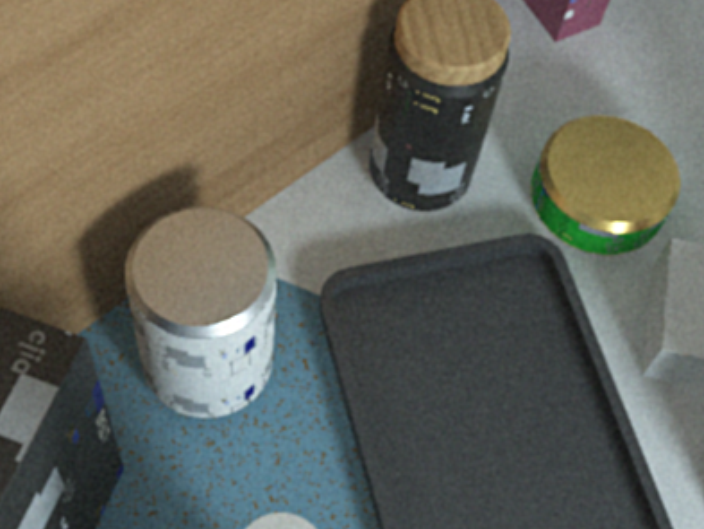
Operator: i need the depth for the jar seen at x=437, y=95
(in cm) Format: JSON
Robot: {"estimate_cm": 60.9}
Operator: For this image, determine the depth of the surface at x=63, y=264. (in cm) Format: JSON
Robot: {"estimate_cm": 58.8}
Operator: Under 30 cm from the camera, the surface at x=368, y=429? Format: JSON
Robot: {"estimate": false}
